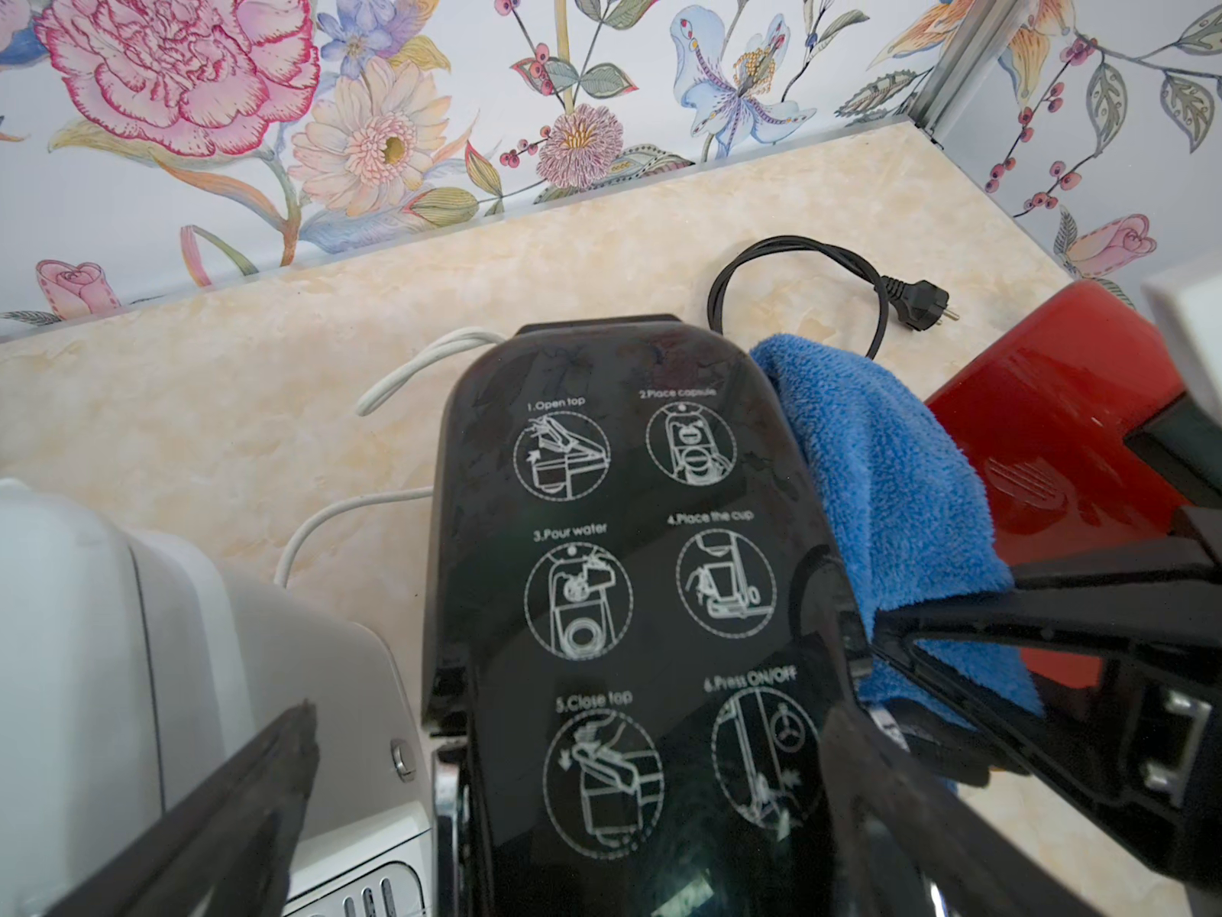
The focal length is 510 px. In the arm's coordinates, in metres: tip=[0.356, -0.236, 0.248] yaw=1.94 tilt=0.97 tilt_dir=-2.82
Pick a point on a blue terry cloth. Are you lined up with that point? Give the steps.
Blue terry cloth: at (876, 492)
Spot straight below the gripper: (572, 737)
Gap right in the image: about 0.098 m
Gap up in the image: about 0.064 m
Image right, in the arm's axes = (cos(yaw), sin(yaw)) = (cos(1.94), sin(1.94)) = (-0.361, 0.933)
Image up, in the arm's axes = (-sin(yaw), cos(yaw)) = (-0.933, -0.361)
Move = gap right * image right + gap up * image up = 0.098 * (-0.361, 0.933) + 0.064 * (-0.933, -0.361) = (-0.095, 0.068) m
New position = tip + move = (0.356, -0.236) + (-0.095, 0.068) = (0.261, -0.168) m
Length of the move = sqrt((-0.095)^2 + 0.068^2) = 0.117 m
Lined up (within 0.02 m)? 0.117 >= 0.02, so no
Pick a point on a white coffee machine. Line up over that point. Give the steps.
White coffee machine: at (4, 635)
Spot straight below the gripper: (572, 737)
Gap right in the image: about -0.114 m
Gap up in the image: about 0.018 m
Image right, in the arm's axes = (cos(yaw), sin(yaw)) = (cos(1.94), sin(1.94)) = (-0.361, 0.933)
Image up, in the arm's axes = (-sin(yaw), cos(yaw)) = (-0.933, -0.361)
Move = gap right * image right + gap up * image up = -0.114 * (-0.361, 0.933) + 0.018 * (-0.933, -0.361) = (0.024, -0.113) m
New position = tip + move = (0.356, -0.236) + (0.024, -0.113) = (0.380, -0.349) m
Length of the move = sqrt(0.024^2 + (-0.113)^2) = 0.116 m
Lined up before the move (within 0.02 m)? 0.116 >= 0.02, so no
